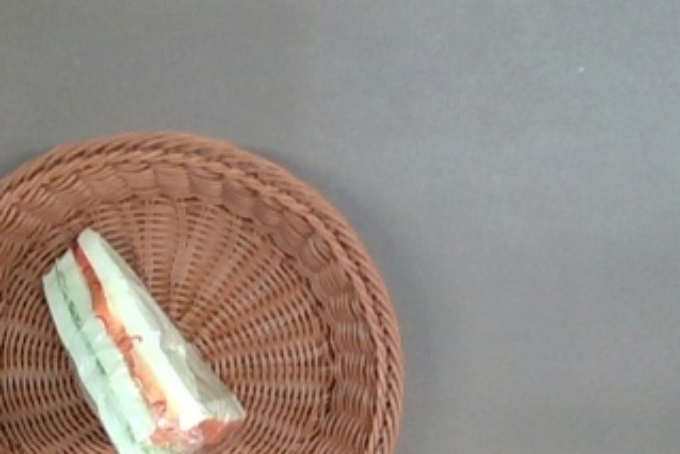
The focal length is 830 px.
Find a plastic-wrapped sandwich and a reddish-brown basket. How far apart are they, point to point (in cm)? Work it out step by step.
Plastic-wrapped sandwich: pixel (165, 408), depth ≈ 42.8 cm
Reddish-brown basket: pixel (250, 258), depth ≈ 51.5 cm
Offset across the image ≈ 9.7 cm
Depth offset = 51.5 − 42.8 = 8.7 cm
Distance = √(offset across the image² + depth offset²) = √(9.7² + 8.7²) = 13.0 cm
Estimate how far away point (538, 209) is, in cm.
52.4
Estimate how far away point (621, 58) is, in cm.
50.5
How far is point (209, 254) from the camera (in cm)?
51.5
